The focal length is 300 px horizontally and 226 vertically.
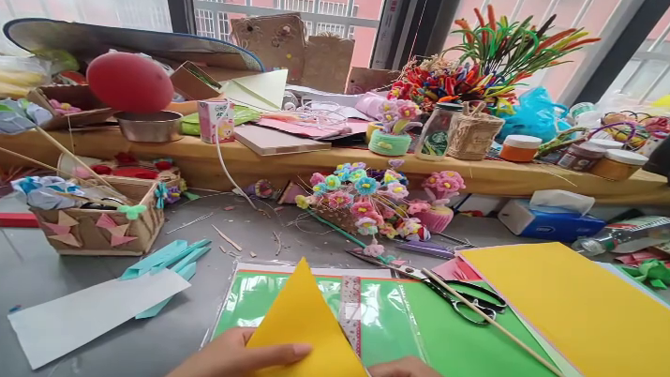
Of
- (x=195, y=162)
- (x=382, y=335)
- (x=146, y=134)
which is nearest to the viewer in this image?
(x=382, y=335)

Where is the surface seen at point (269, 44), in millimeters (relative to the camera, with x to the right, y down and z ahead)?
(-207, -598, 973)

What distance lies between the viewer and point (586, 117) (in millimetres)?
966

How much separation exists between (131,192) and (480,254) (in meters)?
0.547

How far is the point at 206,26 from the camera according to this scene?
0.998 meters

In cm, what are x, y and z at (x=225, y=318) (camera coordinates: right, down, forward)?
(-11.6, 18.4, 30.0)

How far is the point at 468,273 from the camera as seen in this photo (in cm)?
43.1

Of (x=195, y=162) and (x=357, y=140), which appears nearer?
(x=195, y=162)

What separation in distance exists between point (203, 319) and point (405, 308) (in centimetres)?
22.8

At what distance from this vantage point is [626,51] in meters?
0.979

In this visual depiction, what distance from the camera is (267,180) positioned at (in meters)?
0.585

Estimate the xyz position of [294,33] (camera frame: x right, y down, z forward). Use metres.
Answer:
(-0.128, -0.640, 0.972)

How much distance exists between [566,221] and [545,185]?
101 millimetres

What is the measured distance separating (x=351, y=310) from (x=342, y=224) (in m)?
0.195

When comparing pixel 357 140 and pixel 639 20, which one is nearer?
pixel 357 140

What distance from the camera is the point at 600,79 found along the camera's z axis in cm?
103.6

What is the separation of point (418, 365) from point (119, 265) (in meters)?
0.363

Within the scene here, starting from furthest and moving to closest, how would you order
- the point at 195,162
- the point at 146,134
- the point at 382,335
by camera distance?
the point at 195,162 > the point at 146,134 > the point at 382,335

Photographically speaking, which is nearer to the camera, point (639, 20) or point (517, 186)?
point (517, 186)

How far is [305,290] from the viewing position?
264 millimetres

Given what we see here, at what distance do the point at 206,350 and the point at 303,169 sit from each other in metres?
0.391

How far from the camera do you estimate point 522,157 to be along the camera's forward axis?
23.63 inches

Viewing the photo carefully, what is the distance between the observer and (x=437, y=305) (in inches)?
14.02
